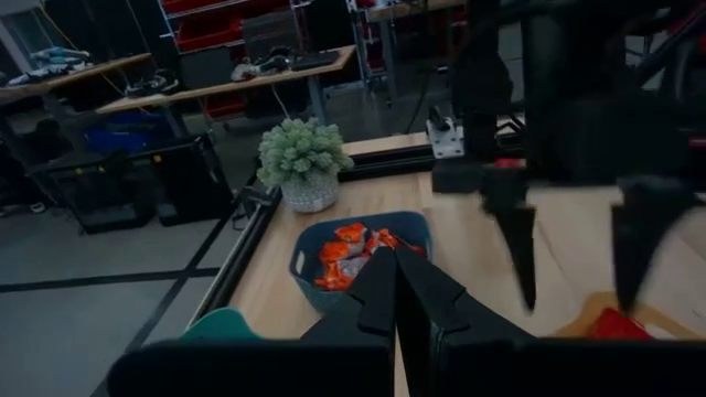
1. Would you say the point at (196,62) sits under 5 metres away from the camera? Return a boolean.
True
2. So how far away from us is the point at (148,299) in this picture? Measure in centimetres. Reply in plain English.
The depth of the point at (148,299) is 181.6 centimetres.
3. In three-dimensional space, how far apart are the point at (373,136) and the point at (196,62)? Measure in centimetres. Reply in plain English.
Taking depth into account, the point at (373,136) and the point at (196,62) are 136.2 centimetres apart.
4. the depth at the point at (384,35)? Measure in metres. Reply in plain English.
The point at (384,35) appears at a camera distance of 2.867 metres.
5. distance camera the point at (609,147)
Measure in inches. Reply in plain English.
From the viewpoint of this photo, the point at (609,147) is 6.5 inches away.
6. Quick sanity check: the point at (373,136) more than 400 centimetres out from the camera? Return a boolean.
False
